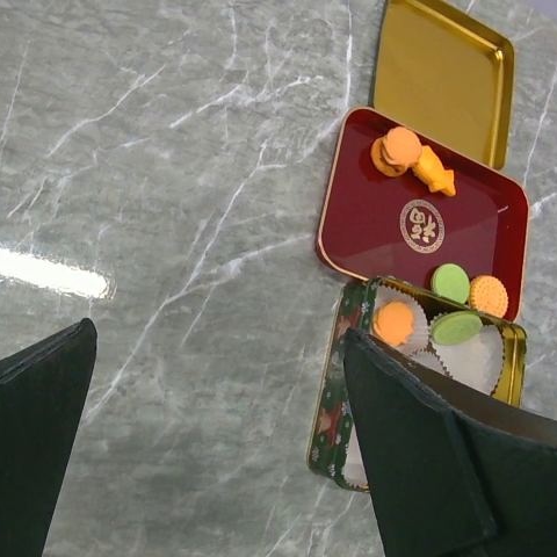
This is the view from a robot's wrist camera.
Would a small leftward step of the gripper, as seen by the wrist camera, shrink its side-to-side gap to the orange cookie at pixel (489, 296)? no
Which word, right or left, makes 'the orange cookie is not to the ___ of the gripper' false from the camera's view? right
